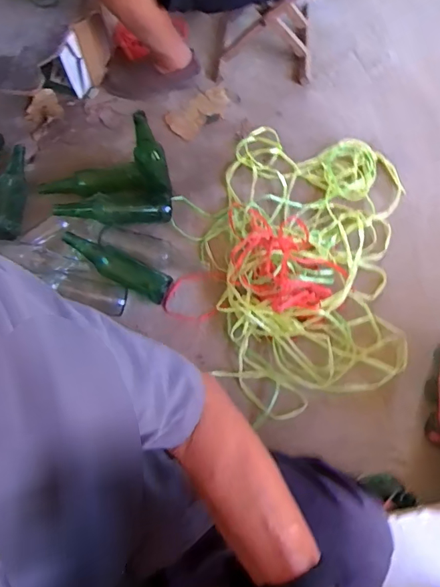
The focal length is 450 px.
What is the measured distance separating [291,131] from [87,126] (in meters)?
0.543

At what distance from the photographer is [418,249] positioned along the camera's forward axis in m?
1.020

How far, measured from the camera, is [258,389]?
2.962 ft

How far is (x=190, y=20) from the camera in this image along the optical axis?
4.384 ft

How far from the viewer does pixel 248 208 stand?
1.028 m

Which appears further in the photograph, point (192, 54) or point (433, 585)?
point (192, 54)

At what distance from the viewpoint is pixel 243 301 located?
0.921 m

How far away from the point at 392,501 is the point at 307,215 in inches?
24.65

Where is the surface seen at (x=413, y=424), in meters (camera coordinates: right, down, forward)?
(0.371, 0.251, 0.872)

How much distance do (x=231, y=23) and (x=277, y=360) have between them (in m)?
1.000

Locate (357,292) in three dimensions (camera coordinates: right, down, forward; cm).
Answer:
(28.6, -0.2, 94.8)

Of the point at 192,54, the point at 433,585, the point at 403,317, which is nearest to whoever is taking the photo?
the point at 433,585

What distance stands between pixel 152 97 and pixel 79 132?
0.708 feet

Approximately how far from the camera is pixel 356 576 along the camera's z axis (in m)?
0.422

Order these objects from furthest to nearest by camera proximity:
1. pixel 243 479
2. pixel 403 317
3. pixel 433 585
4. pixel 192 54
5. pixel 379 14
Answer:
pixel 379 14 → pixel 192 54 → pixel 403 317 → pixel 433 585 → pixel 243 479

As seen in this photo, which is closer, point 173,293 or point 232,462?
point 232,462

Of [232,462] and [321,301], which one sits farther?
[321,301]

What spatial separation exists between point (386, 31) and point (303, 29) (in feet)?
0.747

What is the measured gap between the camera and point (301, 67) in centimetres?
122.2

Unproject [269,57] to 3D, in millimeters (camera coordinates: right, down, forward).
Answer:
(135, -640, 1232)

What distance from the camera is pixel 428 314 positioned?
0.977 m

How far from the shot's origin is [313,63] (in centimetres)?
126.6

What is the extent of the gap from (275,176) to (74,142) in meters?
0.534
